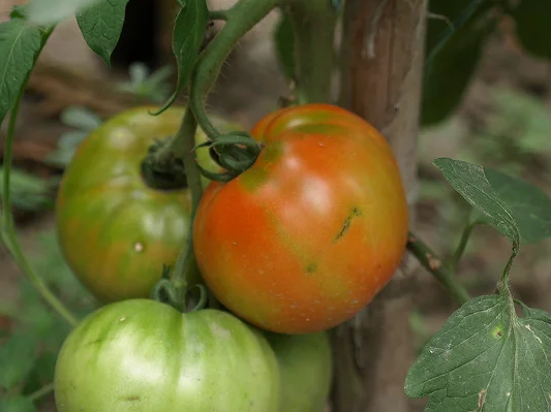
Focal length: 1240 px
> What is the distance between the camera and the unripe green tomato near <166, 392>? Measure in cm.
Around 40 cm
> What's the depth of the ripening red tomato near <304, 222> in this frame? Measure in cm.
Around 41 cm
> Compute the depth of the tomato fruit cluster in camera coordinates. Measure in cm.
Around 41 cm
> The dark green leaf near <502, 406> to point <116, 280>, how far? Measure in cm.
Around 16 cm
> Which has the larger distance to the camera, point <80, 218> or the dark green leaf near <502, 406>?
Point <80, 218>
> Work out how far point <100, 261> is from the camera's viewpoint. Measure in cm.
Around 46 cm
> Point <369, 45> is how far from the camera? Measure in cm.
Around 47 cm
